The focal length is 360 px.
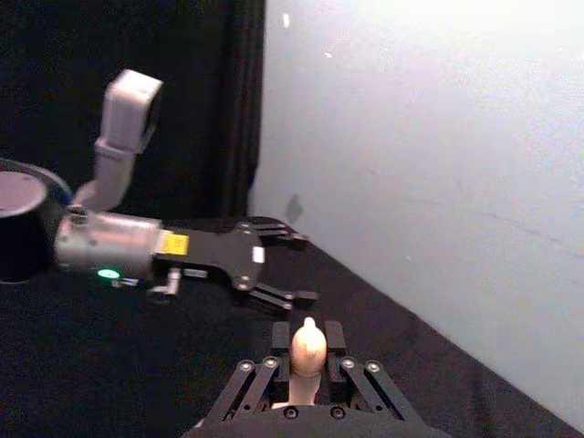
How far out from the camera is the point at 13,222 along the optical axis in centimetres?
26.4

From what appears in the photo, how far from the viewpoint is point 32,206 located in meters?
0.28

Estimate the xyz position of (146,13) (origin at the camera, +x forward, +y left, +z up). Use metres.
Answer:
(0.788, 0.318, 0.456)

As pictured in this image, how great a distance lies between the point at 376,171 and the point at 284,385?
1.651ft

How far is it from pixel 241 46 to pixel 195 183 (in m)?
0.36

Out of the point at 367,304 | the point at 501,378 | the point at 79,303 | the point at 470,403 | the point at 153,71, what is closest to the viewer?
the point at 470,403

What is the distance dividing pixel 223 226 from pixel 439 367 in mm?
522

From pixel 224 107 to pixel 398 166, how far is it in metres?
0.54

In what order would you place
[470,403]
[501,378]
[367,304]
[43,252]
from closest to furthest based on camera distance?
[43,252] < [470,403] < [501,378] < [367,304]

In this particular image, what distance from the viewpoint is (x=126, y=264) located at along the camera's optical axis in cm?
30.4

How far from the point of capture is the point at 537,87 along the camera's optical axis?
37.9 cm

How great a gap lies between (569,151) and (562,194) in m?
0.04

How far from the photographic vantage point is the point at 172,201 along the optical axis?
3.093 ft

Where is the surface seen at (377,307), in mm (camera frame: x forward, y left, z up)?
(535, -130, -131)

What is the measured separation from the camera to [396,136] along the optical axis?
551 millimetres

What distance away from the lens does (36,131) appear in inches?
30.04

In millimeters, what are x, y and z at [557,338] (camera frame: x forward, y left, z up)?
(376, -283, -127)

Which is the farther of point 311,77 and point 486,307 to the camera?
point 311,77

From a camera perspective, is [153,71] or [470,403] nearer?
[470,403]

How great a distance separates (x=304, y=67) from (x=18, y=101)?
0.59 meters

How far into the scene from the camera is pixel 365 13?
0.59 m

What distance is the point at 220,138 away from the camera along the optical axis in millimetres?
945

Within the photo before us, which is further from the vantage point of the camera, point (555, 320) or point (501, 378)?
point (501, 378)
